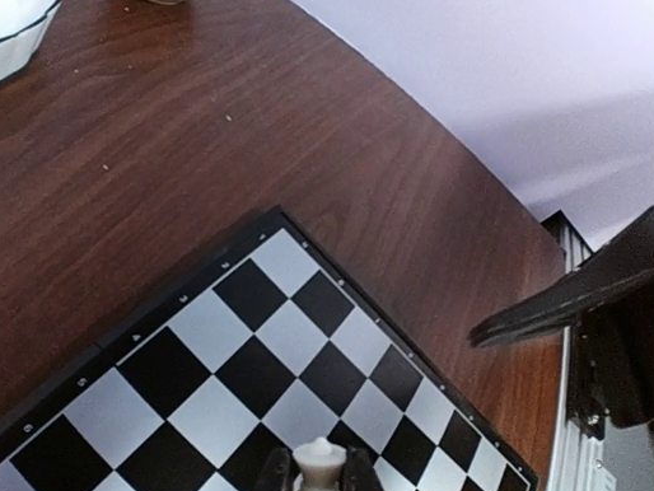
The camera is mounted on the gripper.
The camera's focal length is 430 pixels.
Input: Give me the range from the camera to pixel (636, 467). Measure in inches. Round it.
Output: About 15 in
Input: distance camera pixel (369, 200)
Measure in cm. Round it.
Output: About 34 cm
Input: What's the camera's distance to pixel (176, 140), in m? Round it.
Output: About 0.27 m
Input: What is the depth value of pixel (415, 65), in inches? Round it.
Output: About 21 in
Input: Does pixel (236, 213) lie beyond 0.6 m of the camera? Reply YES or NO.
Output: NO
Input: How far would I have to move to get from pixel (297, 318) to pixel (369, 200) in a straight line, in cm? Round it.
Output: About 14 cm
